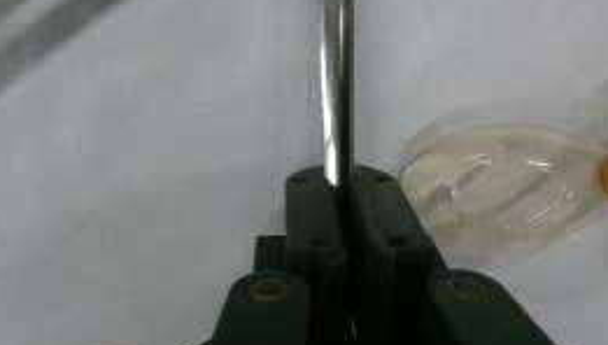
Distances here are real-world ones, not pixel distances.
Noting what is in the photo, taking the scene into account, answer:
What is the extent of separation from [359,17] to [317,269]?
0.208 feet

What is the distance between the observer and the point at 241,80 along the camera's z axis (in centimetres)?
11.2

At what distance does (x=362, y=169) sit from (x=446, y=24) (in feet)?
0.129

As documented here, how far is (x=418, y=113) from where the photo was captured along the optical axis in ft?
0.371

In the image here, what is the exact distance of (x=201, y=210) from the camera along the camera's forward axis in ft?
0.365

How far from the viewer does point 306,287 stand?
6.9cm

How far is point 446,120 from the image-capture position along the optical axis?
0.372ft

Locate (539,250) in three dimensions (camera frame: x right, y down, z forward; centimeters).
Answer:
(5.3, 1.7, 11.3)

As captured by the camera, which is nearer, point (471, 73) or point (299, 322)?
point (299, 322)

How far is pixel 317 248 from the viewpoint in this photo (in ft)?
0.247

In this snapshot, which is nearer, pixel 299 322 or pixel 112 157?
pixel 299 322

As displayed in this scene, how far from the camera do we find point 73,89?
111mm

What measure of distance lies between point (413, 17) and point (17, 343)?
0.372 ft

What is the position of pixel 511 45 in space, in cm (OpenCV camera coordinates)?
(4.7, -2.9, 11.4)

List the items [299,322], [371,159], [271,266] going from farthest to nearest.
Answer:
[371,159], [271,266], [299,322]

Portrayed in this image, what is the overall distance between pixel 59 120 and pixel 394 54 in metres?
0.076

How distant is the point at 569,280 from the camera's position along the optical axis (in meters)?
0.114

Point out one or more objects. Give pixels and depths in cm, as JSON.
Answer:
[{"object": "steel rod", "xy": [336, 33], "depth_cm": 10.9}]
